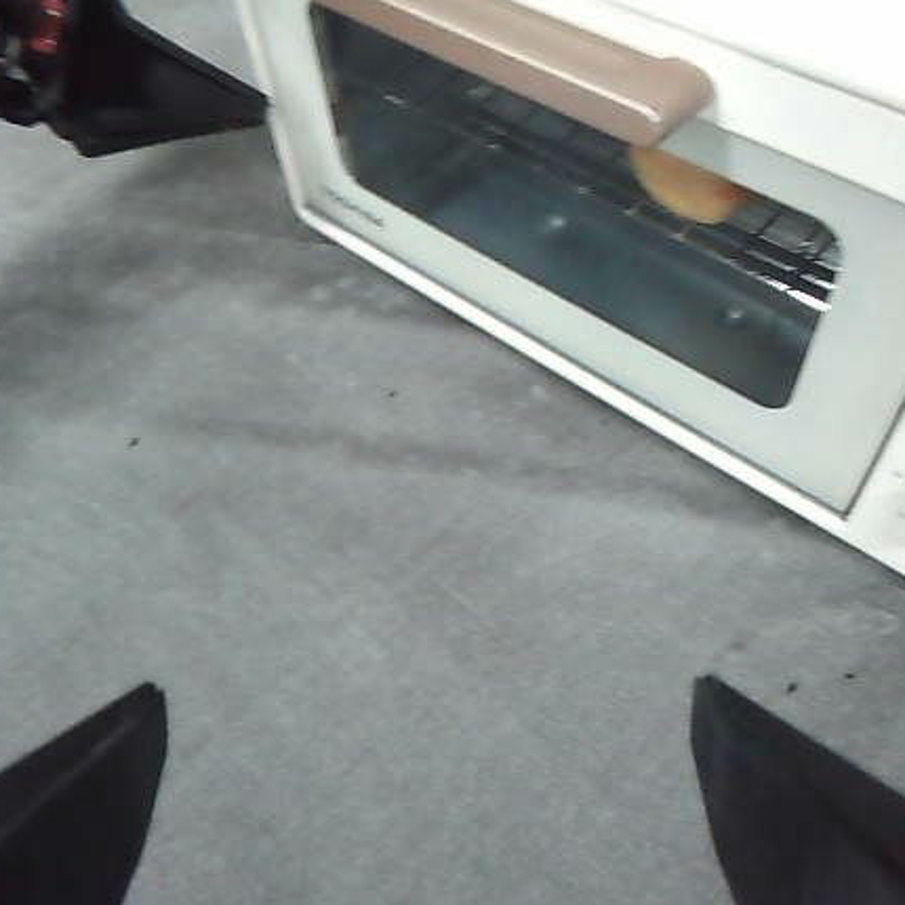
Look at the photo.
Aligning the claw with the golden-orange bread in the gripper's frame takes 3.3 inches to the right and 1.9 inches up.
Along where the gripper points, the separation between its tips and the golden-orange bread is 8.4 inches.
